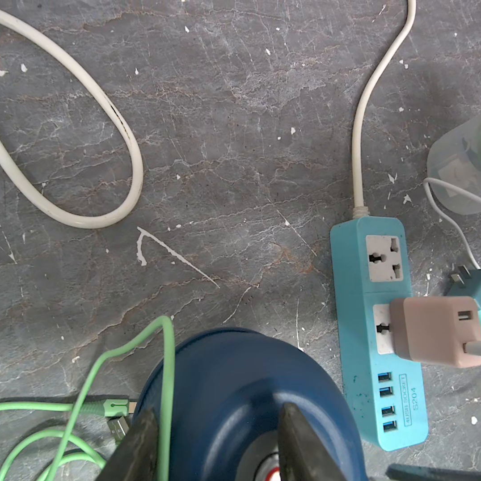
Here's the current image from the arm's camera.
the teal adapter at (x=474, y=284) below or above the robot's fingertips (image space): above
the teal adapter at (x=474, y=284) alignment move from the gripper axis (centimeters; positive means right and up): 23, -6
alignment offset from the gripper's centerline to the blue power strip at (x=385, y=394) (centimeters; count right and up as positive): 12, -9
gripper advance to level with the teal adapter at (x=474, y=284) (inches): 7
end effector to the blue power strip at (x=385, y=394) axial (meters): 0.09
